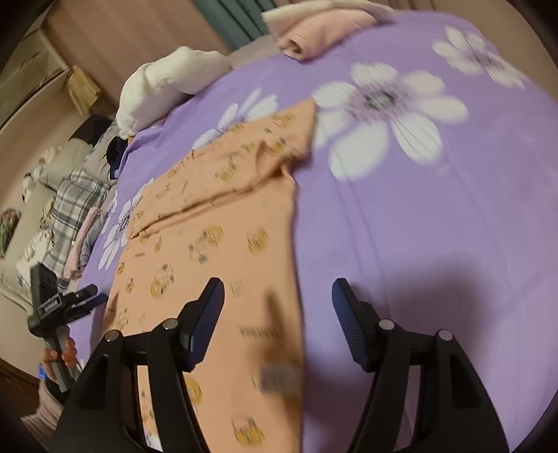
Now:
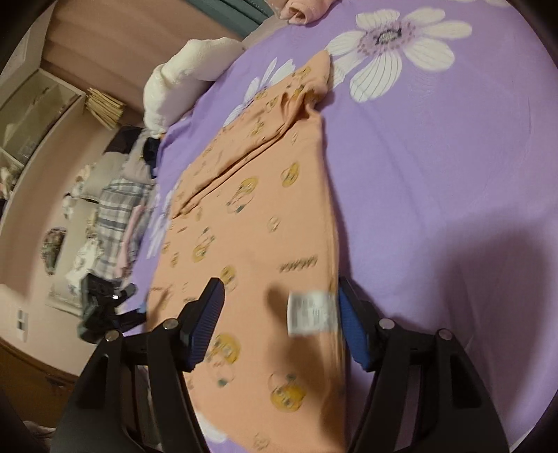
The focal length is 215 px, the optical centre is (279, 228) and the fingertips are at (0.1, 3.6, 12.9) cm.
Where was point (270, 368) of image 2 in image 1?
[234, 410]
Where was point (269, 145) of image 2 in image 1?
[239, 197]
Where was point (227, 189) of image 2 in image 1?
[191, 230]
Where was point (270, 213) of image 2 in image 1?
[235, 276]
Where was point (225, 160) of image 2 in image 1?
[192, 199]
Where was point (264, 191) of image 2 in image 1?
[230, 250]
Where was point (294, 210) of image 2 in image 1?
[259, 281]
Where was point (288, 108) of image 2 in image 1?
[264, 163]
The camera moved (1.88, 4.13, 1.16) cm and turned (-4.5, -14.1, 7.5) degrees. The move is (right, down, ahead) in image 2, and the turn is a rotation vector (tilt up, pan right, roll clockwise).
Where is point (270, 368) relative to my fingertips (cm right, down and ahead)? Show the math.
Match in image 1: (234, 410)
Lens distortion: too large to triangulate
Depth by eye ≈ 11.6 cm
Right of the camera ≈ -0.6 cm
Down from the camera ≈ 8.9 cm
From the fingertips = (right, down, depth) - fingertips = (-0.6, 8.9, 11.6) - (0.1, 3.6, 12.9) = (-0.7, 5.3, -1.3) cm
Between the fingers? no
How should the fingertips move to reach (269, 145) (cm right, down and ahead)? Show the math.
Match in image 1: (239, 197)
Lens distortion: too large to triangulate
Depth by eye ≈ 22.8 cm
Right of the camera ≈ -1.1 cm
Down from the camera ≈ -9.3 cm
From the fingertips = (right, down, depth) - fingertips = (-1.1, -9.3, 22.8) - (0.1, 3.6, 12.9) = (-1.2, -12.9, 9.9) cm
Between the fingers? no
